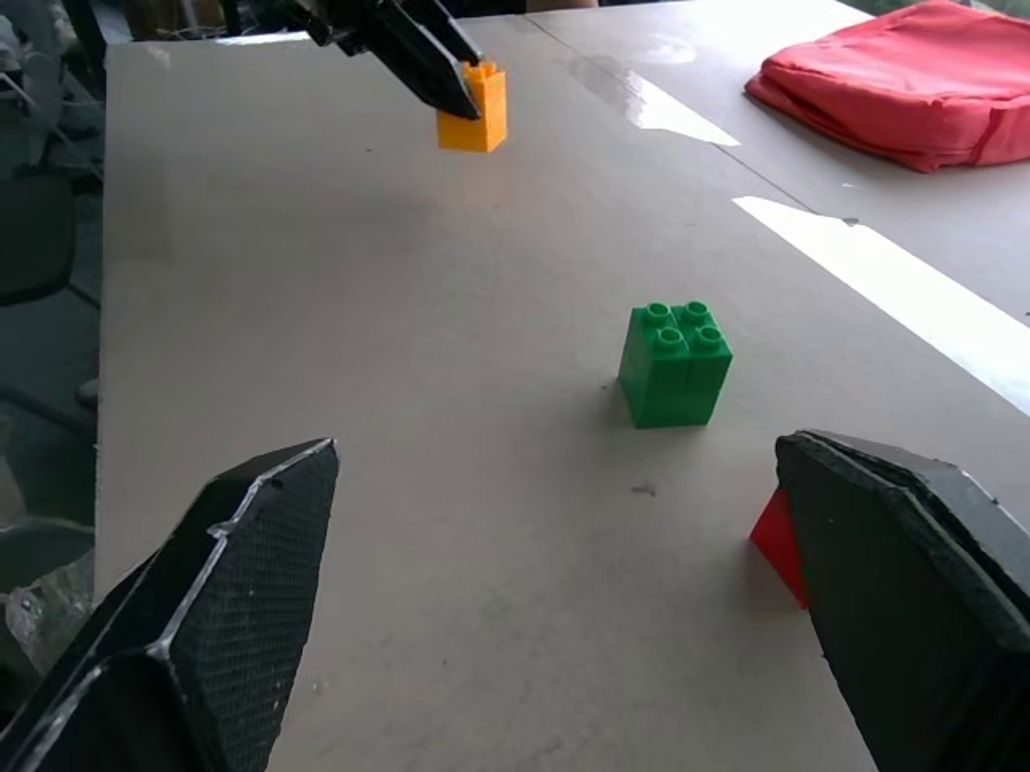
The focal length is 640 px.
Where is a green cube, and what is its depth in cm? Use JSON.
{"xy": [678, 354], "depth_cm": 22.4}
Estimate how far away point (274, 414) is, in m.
0.25
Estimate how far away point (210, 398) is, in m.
0.25
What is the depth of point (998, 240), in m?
0.36
